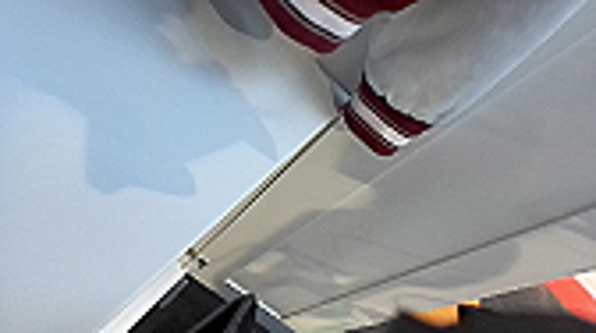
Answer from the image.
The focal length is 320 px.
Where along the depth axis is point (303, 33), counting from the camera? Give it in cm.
The depth is 20.0 centimetres.
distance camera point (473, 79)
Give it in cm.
It's 23.9 centimetres away.
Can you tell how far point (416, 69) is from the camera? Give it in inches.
9.8 inches.
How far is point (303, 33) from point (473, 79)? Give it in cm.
Roughly 13.7 centimetres in a straight line.
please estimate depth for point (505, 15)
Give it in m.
0.209 metres from the camera.
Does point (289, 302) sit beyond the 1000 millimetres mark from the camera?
no
